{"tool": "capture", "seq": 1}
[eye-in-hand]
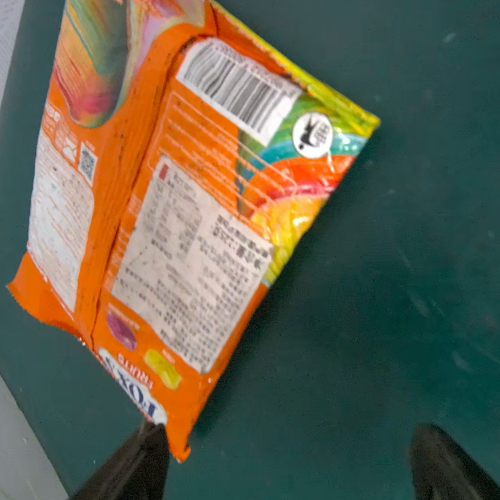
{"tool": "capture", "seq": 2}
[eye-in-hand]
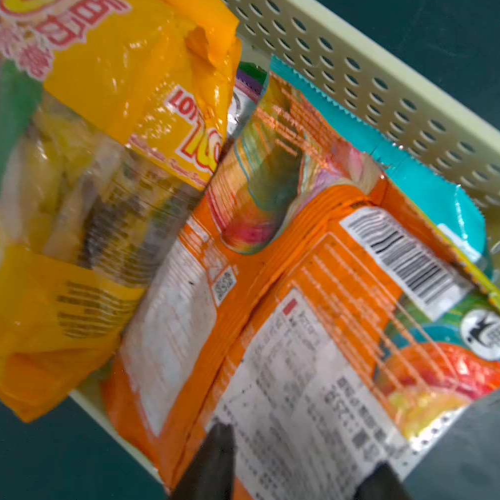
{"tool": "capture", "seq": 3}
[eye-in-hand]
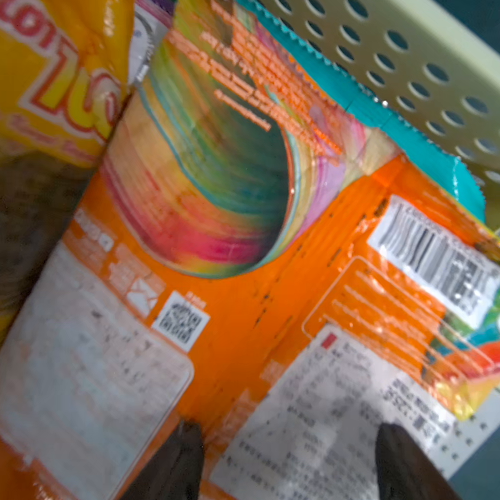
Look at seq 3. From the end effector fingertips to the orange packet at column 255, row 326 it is 0.032 metres.
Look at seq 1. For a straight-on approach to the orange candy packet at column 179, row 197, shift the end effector 0.036 metres left and 0.054 metres up.
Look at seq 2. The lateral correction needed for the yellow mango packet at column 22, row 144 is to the left.
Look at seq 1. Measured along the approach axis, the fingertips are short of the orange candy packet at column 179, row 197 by 0.043 metres.
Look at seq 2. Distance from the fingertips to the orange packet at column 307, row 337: 0.031 metres.
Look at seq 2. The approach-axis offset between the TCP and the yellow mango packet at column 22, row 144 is 0.055 metres.
